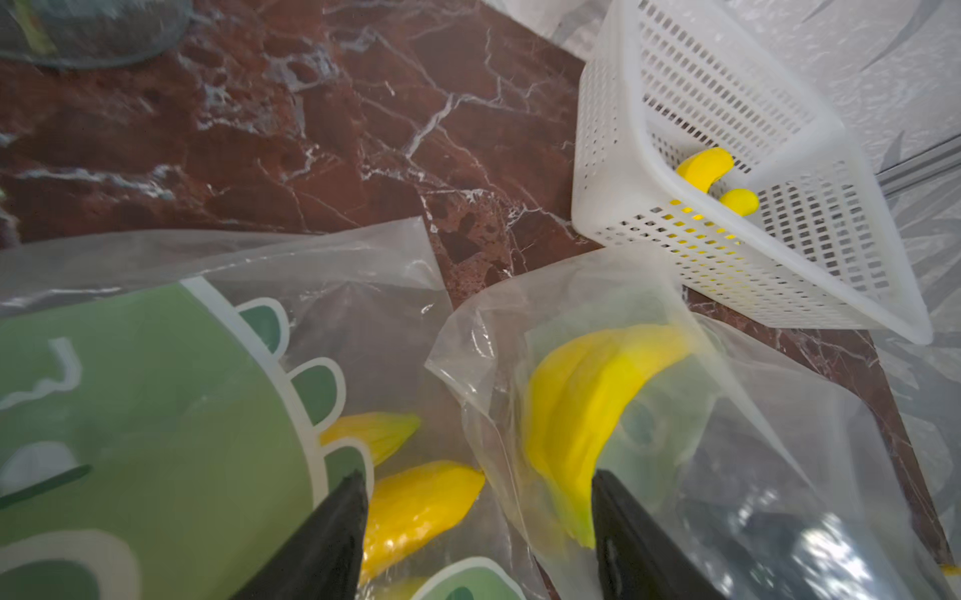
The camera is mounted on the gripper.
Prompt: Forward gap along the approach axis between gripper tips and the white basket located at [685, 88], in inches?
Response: 14 inches.

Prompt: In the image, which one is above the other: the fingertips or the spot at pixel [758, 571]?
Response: The fingertips.

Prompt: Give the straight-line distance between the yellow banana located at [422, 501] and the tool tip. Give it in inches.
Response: 3 inches.

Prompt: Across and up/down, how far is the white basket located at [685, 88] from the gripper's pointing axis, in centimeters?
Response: Right by 23 centimeters, up by 11 centimeters.

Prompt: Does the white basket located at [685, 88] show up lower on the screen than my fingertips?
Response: No.

